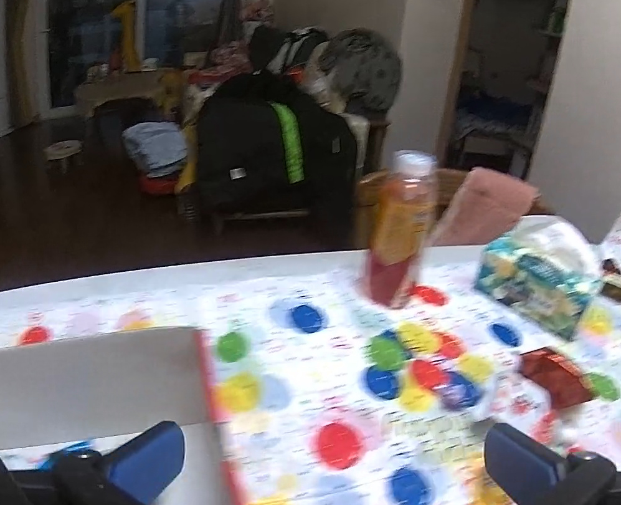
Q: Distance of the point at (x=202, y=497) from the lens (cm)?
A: 32.2 centimeters
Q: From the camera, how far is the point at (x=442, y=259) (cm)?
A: 67.8 centimeters
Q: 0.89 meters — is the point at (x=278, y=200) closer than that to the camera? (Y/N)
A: N
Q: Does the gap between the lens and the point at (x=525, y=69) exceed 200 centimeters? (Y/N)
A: Y
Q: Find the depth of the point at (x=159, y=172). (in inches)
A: 96.6 inches
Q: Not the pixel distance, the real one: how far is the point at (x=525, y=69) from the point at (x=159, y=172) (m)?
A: 2.894 meters
